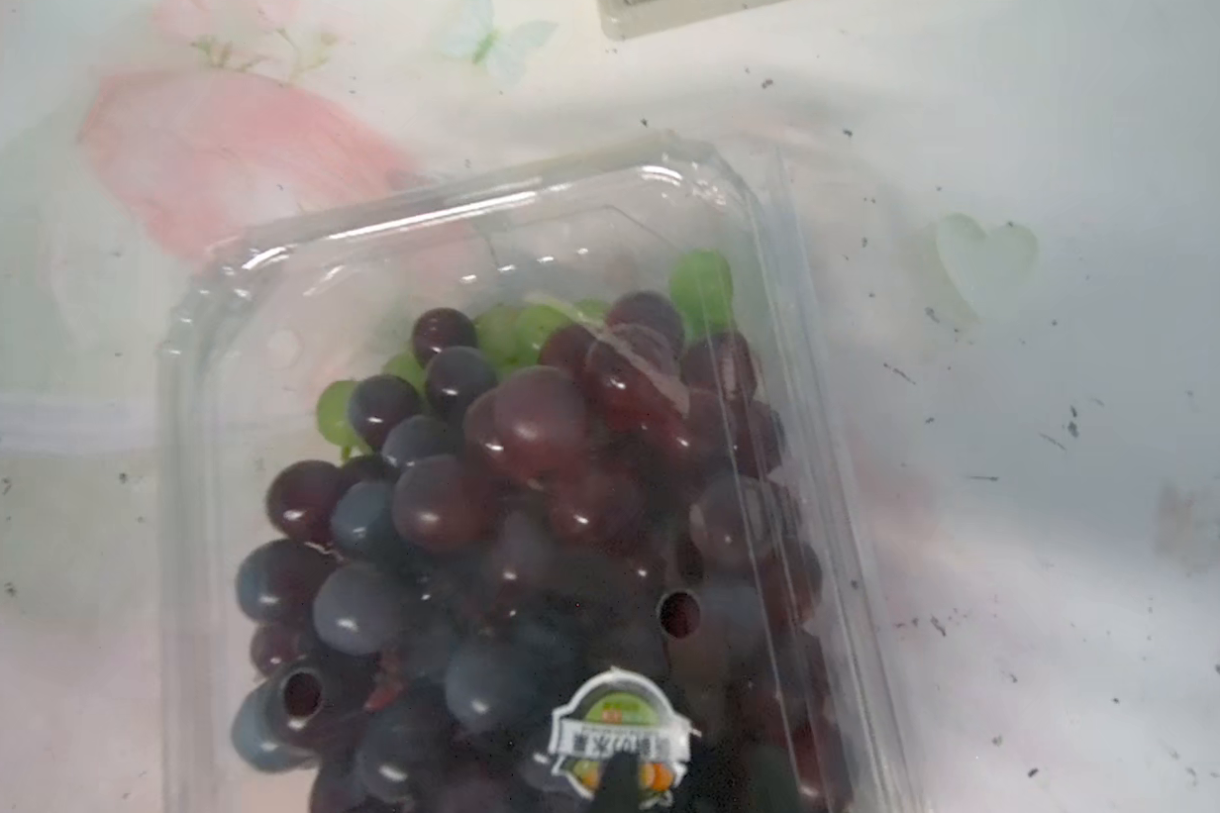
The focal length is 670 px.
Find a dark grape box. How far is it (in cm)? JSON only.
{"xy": [514, 540], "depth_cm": 14.0}
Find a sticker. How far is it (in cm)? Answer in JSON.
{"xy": [586, 738], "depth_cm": 11.4}
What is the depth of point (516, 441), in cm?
13.5
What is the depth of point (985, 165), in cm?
23.4
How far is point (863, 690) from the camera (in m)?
0.201
